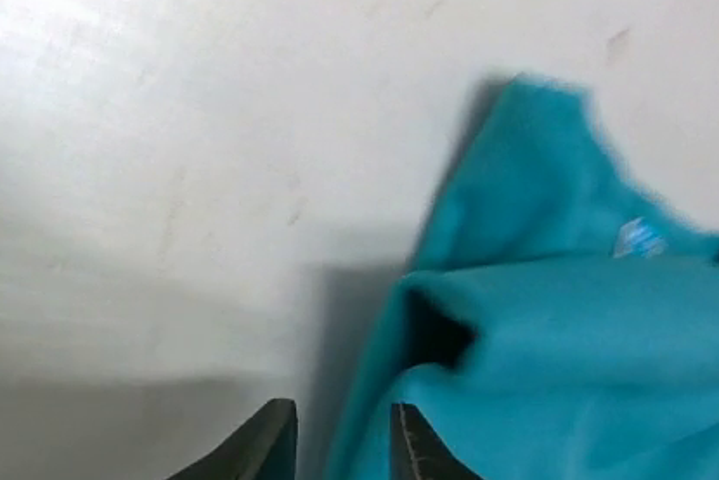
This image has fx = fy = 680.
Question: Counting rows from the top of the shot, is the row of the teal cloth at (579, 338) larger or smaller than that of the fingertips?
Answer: Smaller

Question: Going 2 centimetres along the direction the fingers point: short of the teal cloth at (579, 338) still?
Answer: Yes

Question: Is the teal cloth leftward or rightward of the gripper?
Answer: right

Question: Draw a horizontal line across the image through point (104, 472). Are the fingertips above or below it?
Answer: Above

